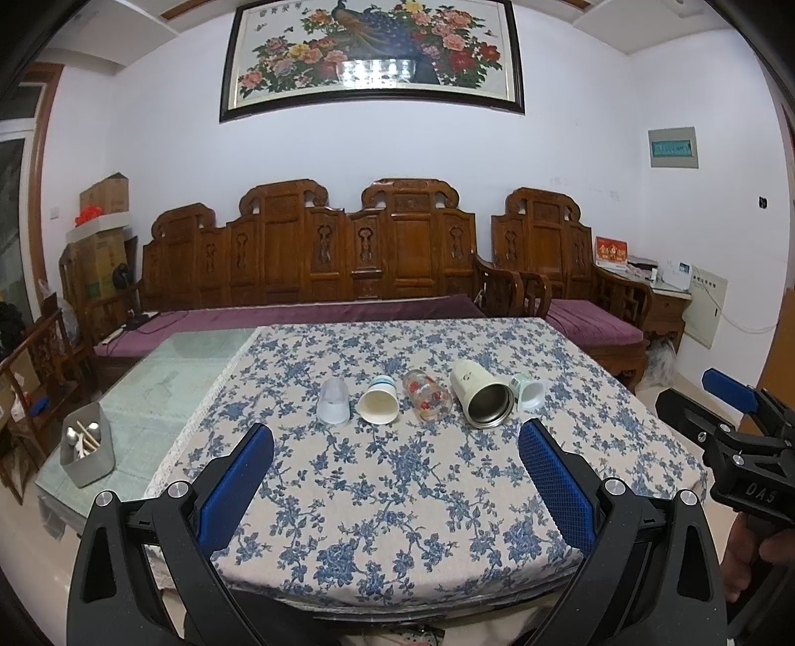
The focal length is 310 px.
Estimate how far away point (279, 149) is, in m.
1.394
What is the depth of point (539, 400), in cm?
56.1
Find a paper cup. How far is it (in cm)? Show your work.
Position in the image: (379, 407)
Edge pixels: (359, 400), (398, 400)
Span in pixels = 398 - 359 = 39 px
Physical span ~ 6.8 cm
Distance = focal length * physical span / span in pixels = 310 * 6.8 / 39 = 54.1 cm
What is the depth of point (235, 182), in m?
1.439
